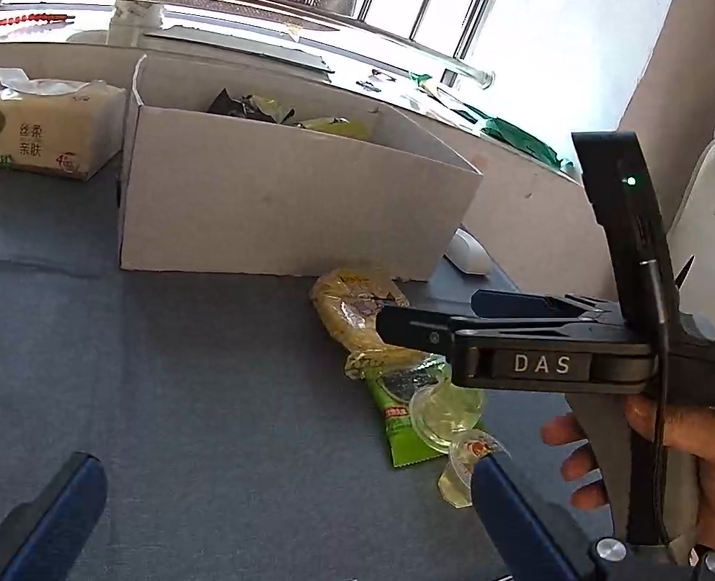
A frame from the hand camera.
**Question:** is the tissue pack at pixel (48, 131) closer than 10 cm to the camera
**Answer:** no

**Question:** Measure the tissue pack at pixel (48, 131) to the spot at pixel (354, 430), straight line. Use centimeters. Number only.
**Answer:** 36.6

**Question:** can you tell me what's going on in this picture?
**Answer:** a hand is holding a black gripper device over a grey-covered table with some packaged snacks, small clear cups, an open cardboard box and a tissue pack near a window.

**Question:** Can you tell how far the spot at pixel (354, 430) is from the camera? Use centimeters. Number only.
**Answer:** 24.9

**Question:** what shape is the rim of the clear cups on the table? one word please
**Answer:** round

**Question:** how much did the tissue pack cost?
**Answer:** i can't tell the price of the tissue pack from a photo.

